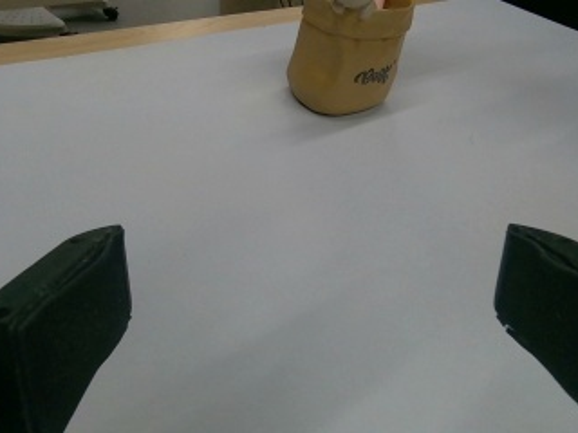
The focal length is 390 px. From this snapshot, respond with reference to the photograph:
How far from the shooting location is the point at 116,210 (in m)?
0.21

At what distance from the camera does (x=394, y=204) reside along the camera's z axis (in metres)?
0.24

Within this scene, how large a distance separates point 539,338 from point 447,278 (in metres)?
0.13

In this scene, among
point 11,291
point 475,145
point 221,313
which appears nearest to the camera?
point 11,291

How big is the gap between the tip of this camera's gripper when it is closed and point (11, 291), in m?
0.07

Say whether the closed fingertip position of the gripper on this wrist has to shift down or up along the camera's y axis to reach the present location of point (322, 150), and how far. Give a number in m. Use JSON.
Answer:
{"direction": "up", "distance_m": 0.053}

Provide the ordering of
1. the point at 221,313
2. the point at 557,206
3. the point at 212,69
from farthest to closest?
the point at 212,69, the point at 557,206, the point at 221,313

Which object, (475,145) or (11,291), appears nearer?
(11,291)

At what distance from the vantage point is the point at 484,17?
1.711ft

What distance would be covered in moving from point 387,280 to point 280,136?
0.13 m

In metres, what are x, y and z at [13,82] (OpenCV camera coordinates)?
(-0.210, -0.102, 0.287)

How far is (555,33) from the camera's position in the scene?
1.648 ft

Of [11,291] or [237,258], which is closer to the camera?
[11,291]

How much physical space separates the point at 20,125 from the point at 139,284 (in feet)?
0.53

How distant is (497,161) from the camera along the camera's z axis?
0.944 ft

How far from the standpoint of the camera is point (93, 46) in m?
0.38

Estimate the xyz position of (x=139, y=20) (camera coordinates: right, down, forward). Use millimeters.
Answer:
(-719, -944, 1846)

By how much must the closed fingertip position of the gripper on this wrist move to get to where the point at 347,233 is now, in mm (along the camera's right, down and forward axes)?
(28, 2, 105)

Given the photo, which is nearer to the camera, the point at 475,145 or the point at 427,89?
the point at 475,145

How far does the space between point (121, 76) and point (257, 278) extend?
0.22 m

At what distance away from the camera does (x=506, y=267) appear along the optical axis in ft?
0.27

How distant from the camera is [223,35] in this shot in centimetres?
39.3

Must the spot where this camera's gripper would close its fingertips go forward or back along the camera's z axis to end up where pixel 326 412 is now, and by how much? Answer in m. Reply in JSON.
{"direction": "forward", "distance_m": 0.036}

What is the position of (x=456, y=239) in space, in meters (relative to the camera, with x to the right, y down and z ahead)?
(0.094, 0.013, 0.226)

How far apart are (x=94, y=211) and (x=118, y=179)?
0.03 metres

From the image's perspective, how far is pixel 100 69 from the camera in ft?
1.04

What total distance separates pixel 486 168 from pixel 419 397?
0.18 meters
